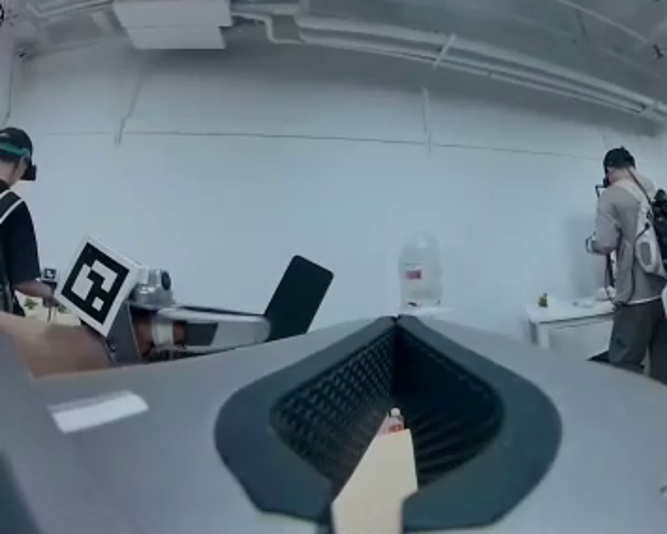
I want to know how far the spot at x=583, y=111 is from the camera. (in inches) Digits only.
82.8
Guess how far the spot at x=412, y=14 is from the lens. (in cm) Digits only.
180.5
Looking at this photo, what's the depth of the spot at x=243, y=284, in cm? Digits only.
203.6
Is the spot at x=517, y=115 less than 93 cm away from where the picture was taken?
No
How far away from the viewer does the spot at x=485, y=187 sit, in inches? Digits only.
81.6
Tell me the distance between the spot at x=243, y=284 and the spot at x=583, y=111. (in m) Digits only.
3.904
